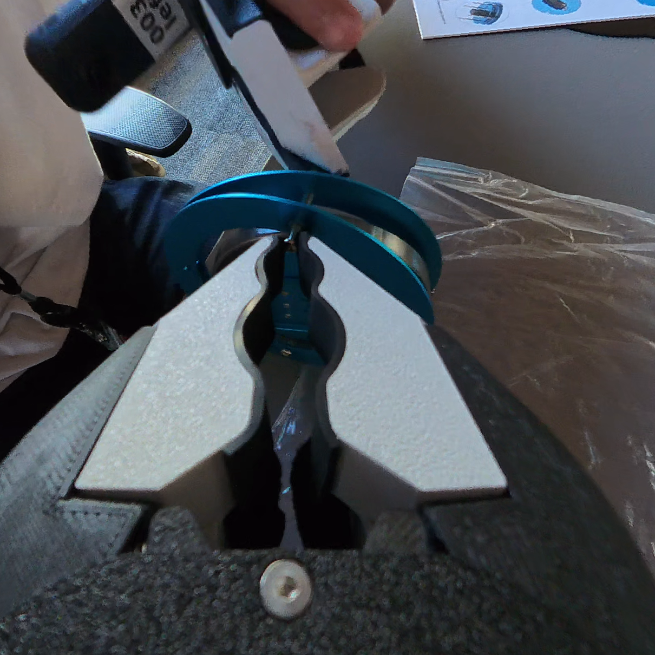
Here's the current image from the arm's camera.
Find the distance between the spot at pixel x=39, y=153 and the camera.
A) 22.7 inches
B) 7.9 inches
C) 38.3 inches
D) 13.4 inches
D
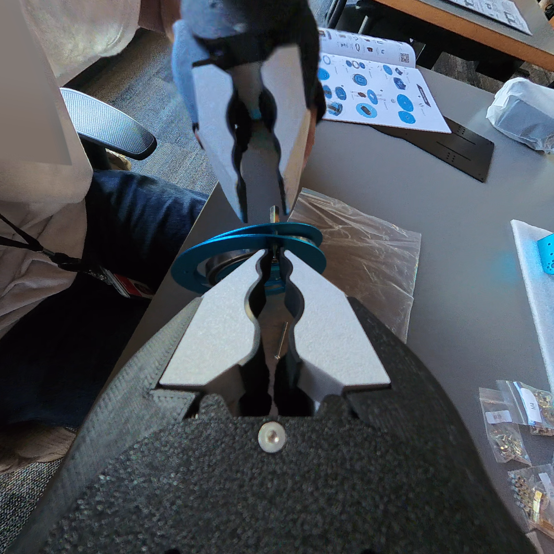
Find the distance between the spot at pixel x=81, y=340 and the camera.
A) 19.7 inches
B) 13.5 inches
B
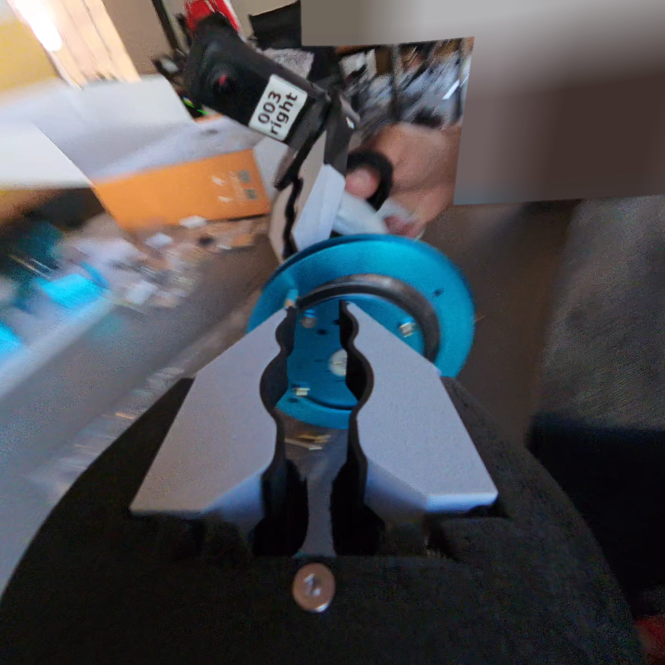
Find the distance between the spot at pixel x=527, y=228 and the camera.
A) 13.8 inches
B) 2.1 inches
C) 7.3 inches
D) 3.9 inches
A
